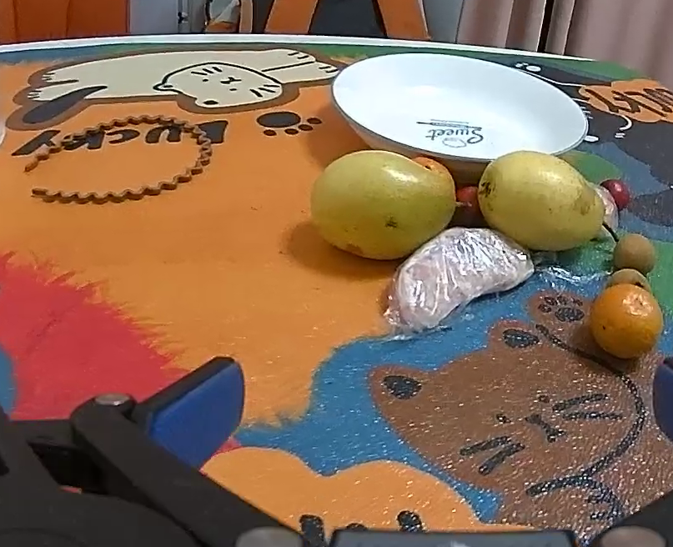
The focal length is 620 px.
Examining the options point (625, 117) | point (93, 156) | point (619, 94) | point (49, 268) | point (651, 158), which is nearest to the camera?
point (49, 268)

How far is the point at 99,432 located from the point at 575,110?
1.564 ft

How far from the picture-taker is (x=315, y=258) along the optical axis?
372 millimetres

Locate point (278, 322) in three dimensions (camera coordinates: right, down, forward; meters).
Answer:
(-0.031, 0.026, 0.327)

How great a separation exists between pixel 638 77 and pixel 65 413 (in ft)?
2.362

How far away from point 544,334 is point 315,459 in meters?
0.147

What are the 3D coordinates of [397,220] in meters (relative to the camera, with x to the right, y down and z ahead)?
(0.033, -0.029, 0.338)

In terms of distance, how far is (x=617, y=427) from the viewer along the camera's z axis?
274 millimetres

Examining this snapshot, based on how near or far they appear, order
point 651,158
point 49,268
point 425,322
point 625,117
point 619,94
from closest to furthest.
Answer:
1. point 425,322
2. point 49,268
3. point 651,158
4. point 625,117
5. point 619,94

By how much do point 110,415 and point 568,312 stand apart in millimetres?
299

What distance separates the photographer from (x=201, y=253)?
0.369 metres

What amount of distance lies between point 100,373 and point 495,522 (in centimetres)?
19.6

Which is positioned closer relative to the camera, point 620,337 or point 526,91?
point 620,337

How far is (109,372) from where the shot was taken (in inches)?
11.54

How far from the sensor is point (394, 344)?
317 millimetres

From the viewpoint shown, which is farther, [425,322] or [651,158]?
[651,158]

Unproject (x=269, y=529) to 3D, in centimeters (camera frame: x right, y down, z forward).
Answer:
(-0.9, 2.9, 6.7)

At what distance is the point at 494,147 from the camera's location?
0.482 meters

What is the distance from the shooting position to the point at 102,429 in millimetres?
90

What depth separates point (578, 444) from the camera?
0.268 metres

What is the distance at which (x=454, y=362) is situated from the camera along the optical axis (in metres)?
0.309

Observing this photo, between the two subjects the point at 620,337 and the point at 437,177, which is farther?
the point at 437,177

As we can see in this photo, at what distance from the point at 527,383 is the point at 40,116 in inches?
18.22
